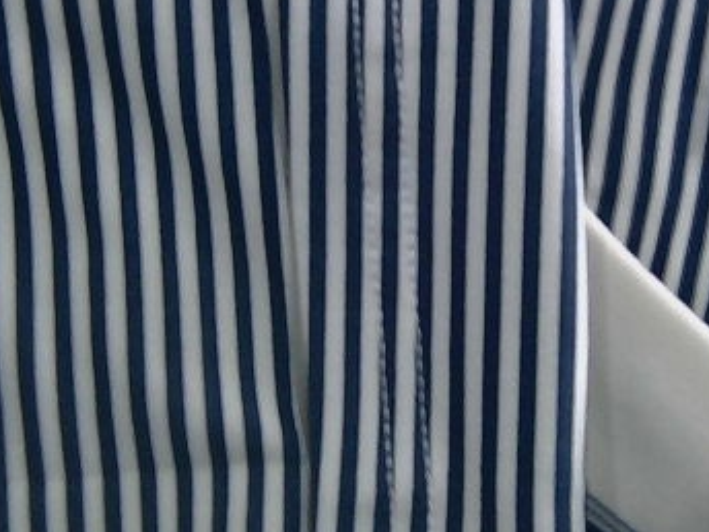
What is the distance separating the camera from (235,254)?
16.3cm

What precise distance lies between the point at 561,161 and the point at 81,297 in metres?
0.083

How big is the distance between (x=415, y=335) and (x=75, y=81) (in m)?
0.071

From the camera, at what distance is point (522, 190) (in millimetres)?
155

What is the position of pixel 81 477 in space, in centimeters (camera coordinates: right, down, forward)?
(-4.6, 3.6, 16.5)

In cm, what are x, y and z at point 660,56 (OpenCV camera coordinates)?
(5.5, -3.8, 16.8)

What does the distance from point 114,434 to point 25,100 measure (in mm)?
58

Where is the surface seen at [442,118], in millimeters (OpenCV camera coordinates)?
(14, -24, 156)

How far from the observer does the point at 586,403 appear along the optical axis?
161 millimetres

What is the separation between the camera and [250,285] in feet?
0.537

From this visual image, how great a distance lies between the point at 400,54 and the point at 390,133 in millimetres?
13

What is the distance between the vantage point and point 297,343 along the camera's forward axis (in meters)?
0.163

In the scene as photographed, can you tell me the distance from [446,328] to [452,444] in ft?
0.063

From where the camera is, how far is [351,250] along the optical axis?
6.23 inches

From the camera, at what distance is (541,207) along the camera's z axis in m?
0.155

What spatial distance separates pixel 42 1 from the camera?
0.524 ft

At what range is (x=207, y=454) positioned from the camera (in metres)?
0.164

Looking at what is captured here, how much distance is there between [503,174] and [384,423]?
4.6 centimetres
